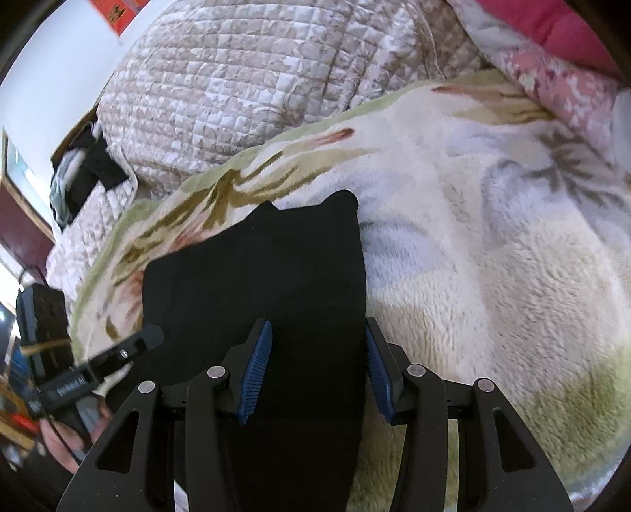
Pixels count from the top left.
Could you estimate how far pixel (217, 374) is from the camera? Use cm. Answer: Around 7.3 cm.
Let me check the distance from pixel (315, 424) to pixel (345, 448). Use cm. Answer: Around 1.8 cm.
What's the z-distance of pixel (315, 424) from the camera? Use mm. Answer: Around 92 mm.
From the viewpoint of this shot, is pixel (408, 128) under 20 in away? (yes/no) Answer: Yes.
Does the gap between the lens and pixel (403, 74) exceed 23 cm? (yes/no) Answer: Yes.
